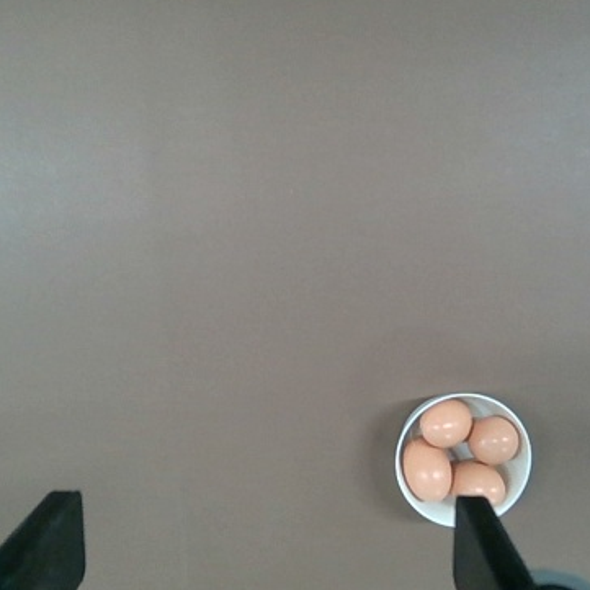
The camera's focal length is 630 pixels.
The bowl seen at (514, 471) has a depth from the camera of 0.551 metres.
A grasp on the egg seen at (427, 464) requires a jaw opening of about 0.040 metres.
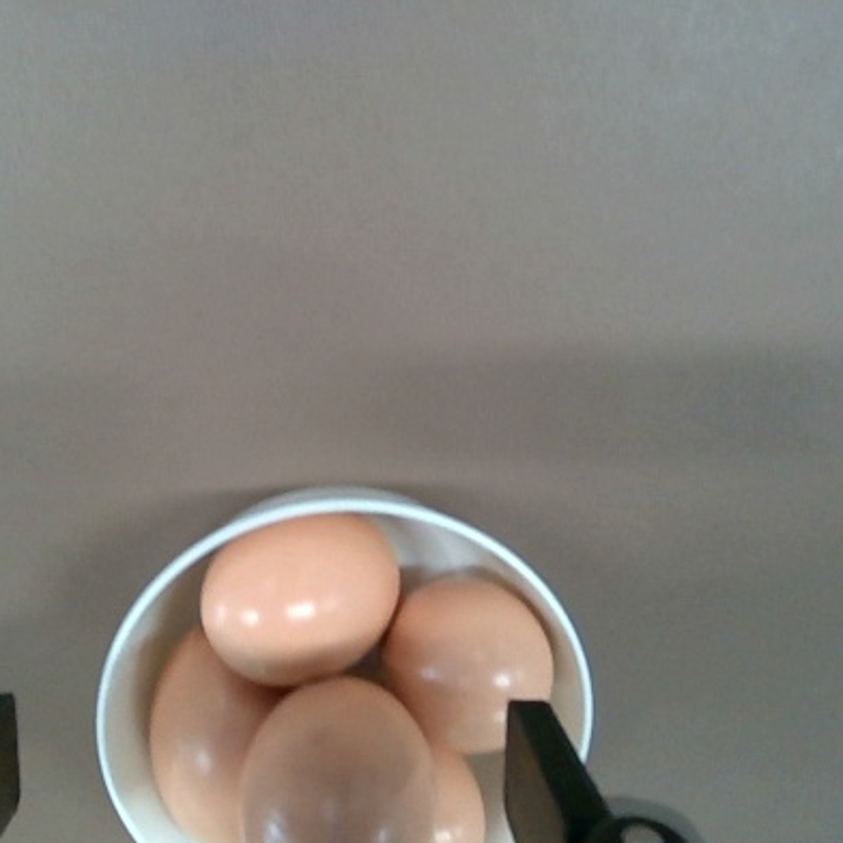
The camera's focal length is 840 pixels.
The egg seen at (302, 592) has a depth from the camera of 0.188 metres.
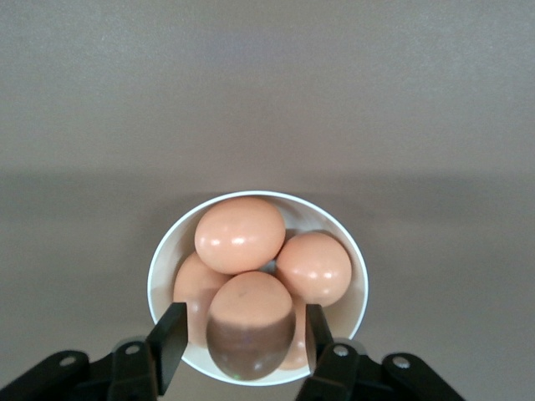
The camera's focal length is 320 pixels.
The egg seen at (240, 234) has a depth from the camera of 0.163 metres.
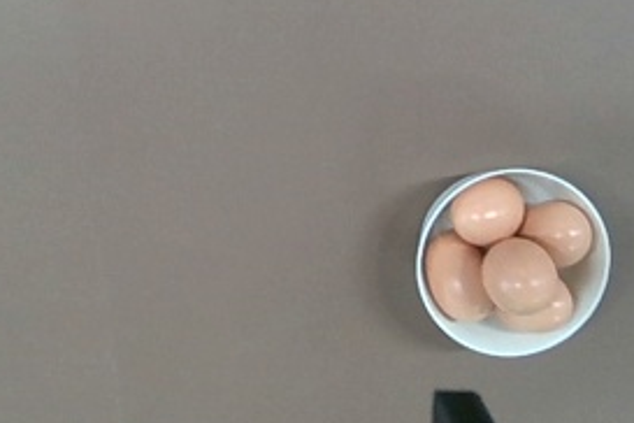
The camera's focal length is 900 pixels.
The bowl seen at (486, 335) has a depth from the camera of 0.550 metres.
